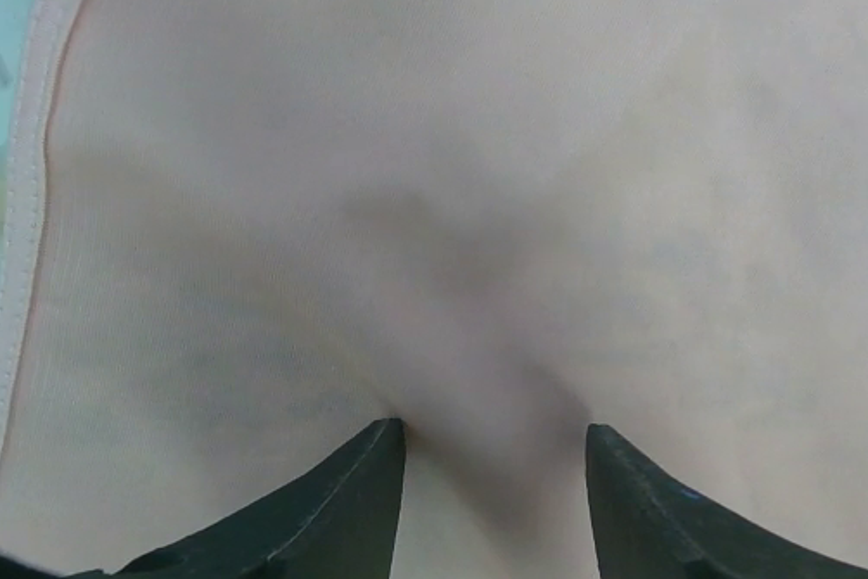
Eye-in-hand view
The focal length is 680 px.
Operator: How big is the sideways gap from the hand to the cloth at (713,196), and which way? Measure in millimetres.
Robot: Right by 46 millimetres.
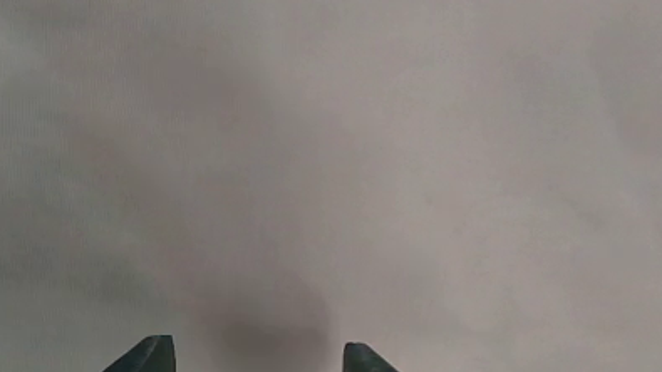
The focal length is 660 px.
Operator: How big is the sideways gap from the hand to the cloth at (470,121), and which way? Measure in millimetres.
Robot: Right by 49 millimetres.
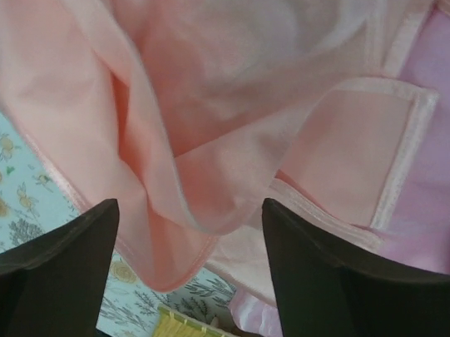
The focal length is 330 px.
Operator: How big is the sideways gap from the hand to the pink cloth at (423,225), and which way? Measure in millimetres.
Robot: Right by 139 millimetres.
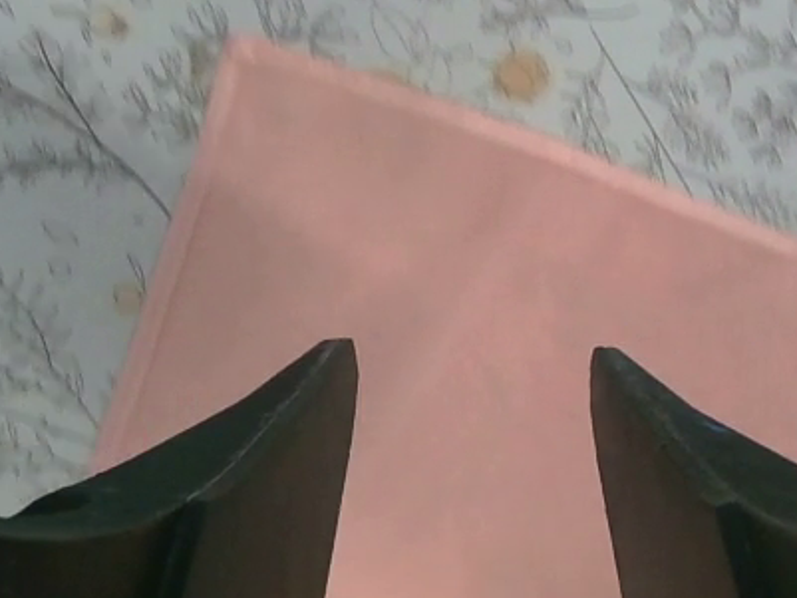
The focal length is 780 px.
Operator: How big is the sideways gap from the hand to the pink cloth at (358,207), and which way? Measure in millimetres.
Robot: Left by 41 millimetres.
